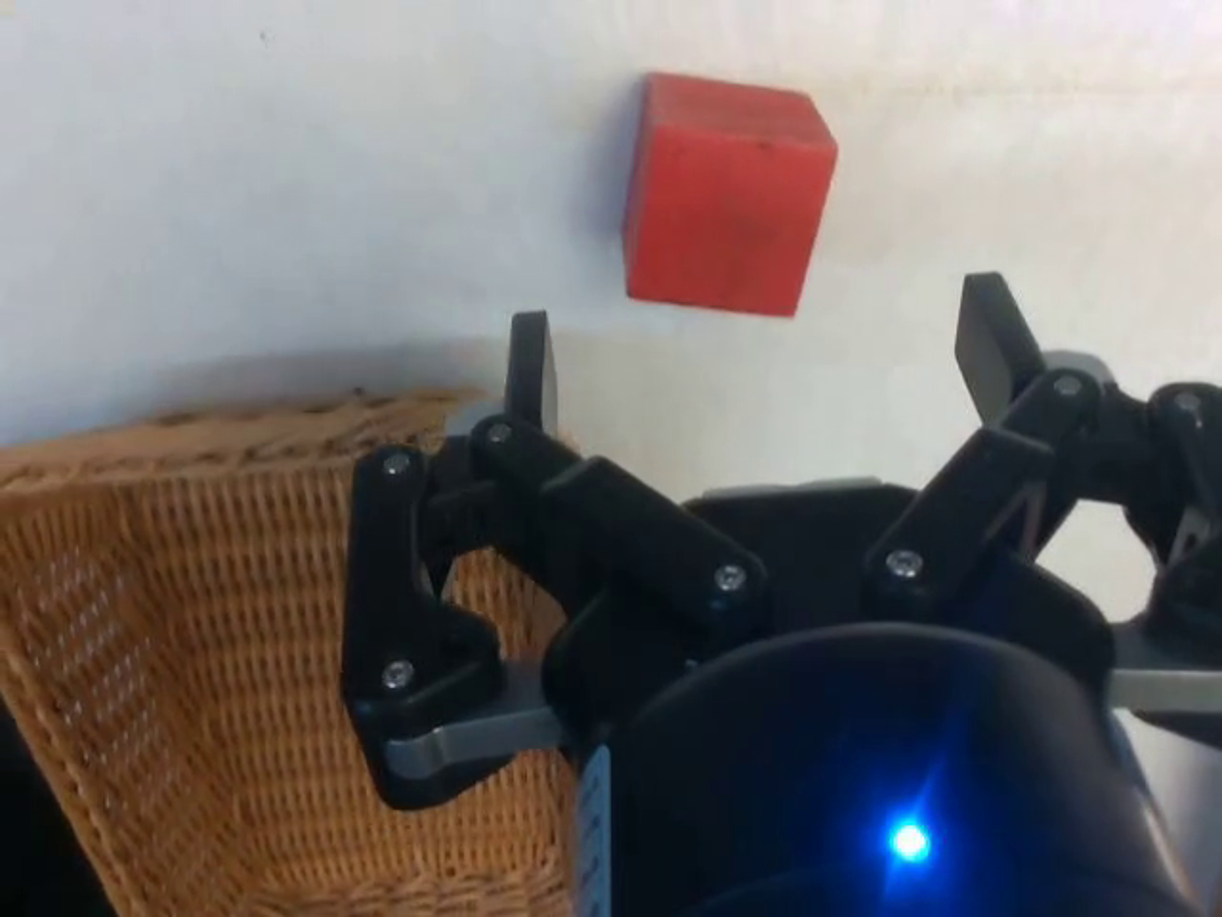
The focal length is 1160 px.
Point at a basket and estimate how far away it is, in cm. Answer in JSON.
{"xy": [191, 633], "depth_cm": 44.1}
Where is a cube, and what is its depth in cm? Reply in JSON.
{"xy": [728, 191], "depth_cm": 30.7}
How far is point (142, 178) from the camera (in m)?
0.350
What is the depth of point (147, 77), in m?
0.334
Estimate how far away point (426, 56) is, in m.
0.334
